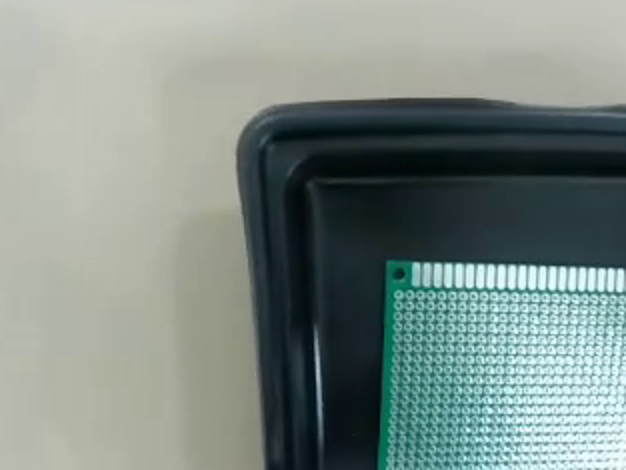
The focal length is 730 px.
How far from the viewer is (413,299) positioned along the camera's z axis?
16.5 centimetres

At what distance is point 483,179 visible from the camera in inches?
6.36

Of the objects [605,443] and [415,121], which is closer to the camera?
[415,121]

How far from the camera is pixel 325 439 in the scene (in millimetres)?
167

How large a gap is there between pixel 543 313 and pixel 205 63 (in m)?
0.098

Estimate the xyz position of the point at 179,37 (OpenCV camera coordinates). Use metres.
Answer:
(-0.030, -0.046, 0.160)

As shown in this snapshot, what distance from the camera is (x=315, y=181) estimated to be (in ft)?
0.524

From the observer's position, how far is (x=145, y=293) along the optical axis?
0.166 m

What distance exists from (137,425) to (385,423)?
61 mm

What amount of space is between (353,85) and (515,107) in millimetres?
43

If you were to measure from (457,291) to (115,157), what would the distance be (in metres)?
0.085

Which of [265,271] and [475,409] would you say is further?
[475,409]

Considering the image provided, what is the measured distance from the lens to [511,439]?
16.9 cm

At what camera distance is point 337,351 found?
0.541ft

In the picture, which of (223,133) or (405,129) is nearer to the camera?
(405,129)

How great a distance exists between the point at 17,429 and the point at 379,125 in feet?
0.384

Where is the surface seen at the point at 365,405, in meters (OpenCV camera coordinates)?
(0.012, 0.040, 0.167)

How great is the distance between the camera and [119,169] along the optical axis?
0.163 m

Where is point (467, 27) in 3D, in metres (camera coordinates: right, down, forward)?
(0.036, -0.049, 0.161)

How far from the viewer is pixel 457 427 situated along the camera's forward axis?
0.169 m

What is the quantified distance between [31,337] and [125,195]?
0.139ft
